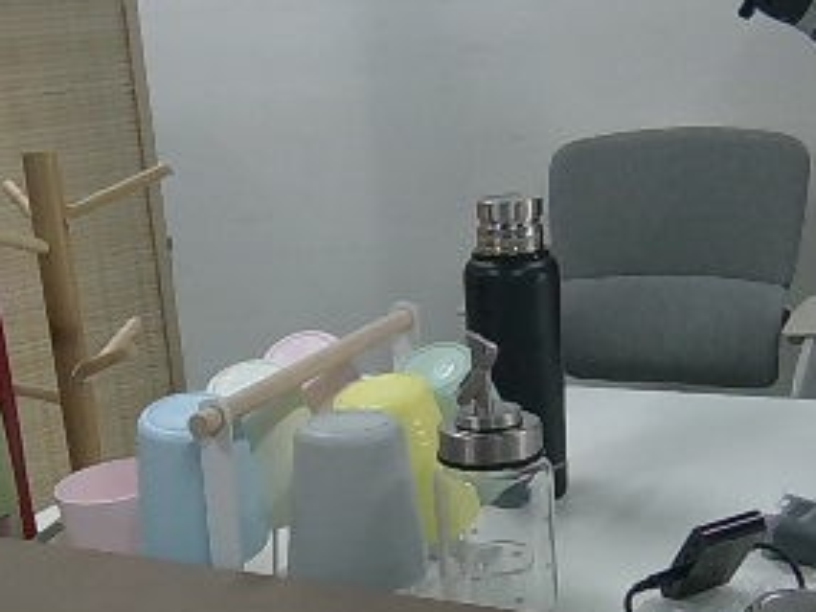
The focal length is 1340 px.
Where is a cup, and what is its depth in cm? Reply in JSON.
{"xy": [354, 532], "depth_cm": 67.3}
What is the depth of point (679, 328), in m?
2.242
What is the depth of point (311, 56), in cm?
263.8
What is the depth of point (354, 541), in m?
0.674
